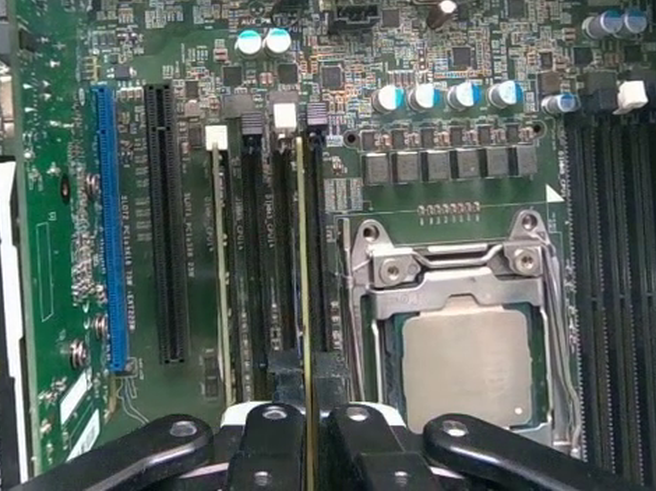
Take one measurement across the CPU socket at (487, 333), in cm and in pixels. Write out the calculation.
True size ≈ 7.7 cm
Edge pixels: (348, 342), (566, 329)
Size in the image = √((566 − 348)² + (342 − 329)²) = 218 px
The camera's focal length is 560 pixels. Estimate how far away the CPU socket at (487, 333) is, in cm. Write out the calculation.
Distance = focal length × true size / size in the image = 560 × 7.7 / 218 = 19.8 cm
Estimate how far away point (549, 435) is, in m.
0.186
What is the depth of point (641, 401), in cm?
19.2
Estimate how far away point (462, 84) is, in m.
0.184
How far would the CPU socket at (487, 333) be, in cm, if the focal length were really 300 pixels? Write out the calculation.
Distance = focal length × true size / size in the image = 300 × 7.7 / 218 = 10.6 cm
